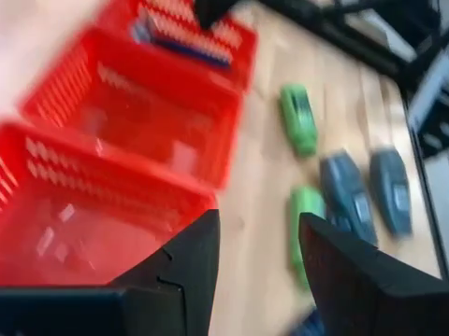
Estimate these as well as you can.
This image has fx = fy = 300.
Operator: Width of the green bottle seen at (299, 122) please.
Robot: 3.6 centimetres
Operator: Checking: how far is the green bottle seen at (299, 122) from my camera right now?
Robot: 36.8 centimetres
